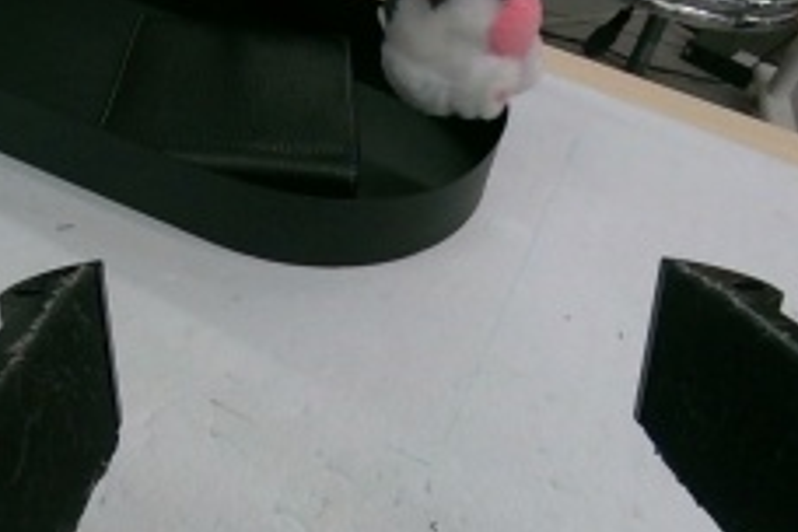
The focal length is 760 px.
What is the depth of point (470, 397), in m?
0.233
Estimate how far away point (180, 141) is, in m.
0.280
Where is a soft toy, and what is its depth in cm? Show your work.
Pixel: (460, 54)
Edge pixels: (386, 24), (540, 24)
Span in the image = 540 − 386 = 154 px
Real span ≈ 5.5 cm
Depth = focal length × real span ÷ span in the image = 760 × 5.5 ÷ 154 = 27.1 cm
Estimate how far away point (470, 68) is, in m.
0.271
